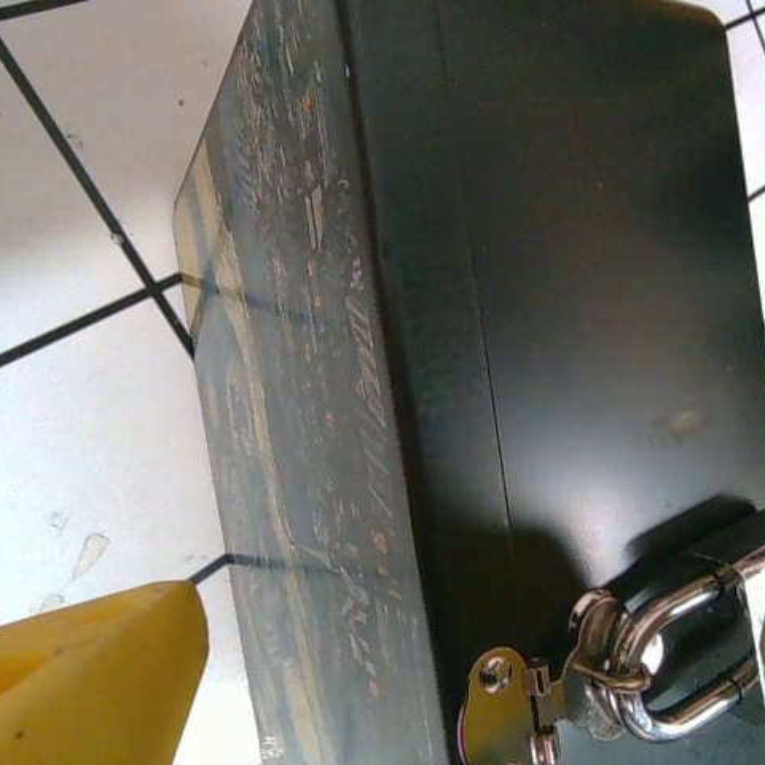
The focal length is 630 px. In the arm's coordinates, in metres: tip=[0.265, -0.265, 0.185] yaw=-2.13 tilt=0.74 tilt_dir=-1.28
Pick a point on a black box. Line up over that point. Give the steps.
Black box: at (574, 239)
Spot straight below the gripper: (484, 615)
Gap right in the image ~ 0.014 m
Gap up in the image ~ 0.058 m
Image right, in the arm's axes = (cos(yaw), sin(yaw)) = (cos(-2.13), sin(-2.13)) = (-0.531, -0.848)
Image up, in the arm's axes = (-sin(yaw), cos(yaw)) = (0.848, -0.531)
Move = gap right * image right + gap up * image up = 0.014 * (-0.531, -0.848) + 0.058 * (0.848, -0.531) = (0.042, -0.043) m
Target = tip + move = (0.265, -0.265) + (0.042, -0.043) = (0.307, -0.308) m
Length of the move = sqrt(0.042**2 + (-0.043)**2) = 0.060 m
Lined up before moving (within 0.02 m)? 0.060 >= 0.02, so no
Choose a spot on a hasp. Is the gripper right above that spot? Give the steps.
Hasp: at (502, 702)
Spot straight below the gripper: (484, 615)
Gap right in the image ~ 0.001 m
Gap up in the image ~ -0.011 m
Image right, in the arm's axes = (cos(yaw), sin(yaw)) = (cos(-2.13), sin(-2.13)) = (-0.531, -0.848)
Image up, in the arm's axes = (-sin(yaw), cos(yaw)) = (0.848, -0.531)
Move = gap right * image right + gap up * image up = 0.001 * (-0.531, -0.848) + (-0.011) * (0.848, -0.531) = (-0.010, 0.005) m
Target = tip + move = (0.265, -0.265) + (-0.010, 0.005) = (0.255, -0.260) m
Length of the move = sqrt((-0.010)**2 + 0.005**2) = 0.011 m
Lined up (within 0.02 m)? 0.011 < 0.02, so yes
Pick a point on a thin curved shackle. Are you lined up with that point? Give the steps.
Thin curved shackle: at (678, 678)
Spot straight below the gripper: (484, 615)
Gap right in the image ~ 0.031 m
Gap up in the image ~ -0.011 m
Image right, in the arm's axes = (cos(yaw), sin(yaw)) = (cos(-2.13), sin(-2.13)) = (-0.531, -0.848)
Image up, in the arm's axes = (-sin(yaw), cos(yaw)) = (0.848, -0.531)
Move = gap right * image right + gap up * image up = 0.031 * (-0.531, -0.848) + (-0.011) * (0.848, -0.531) = (-0.026, -0.020) m
Target = tip + move = (0.265, -0.265) + (-0.026, -0.020) = (0.239, -0.285) m
Length of the move = sqrt((-0.026)**2 + (-0.020)**2) = 0.033 m
Lined up (within 0.02 m)? 0.033 >= 0.02, so no
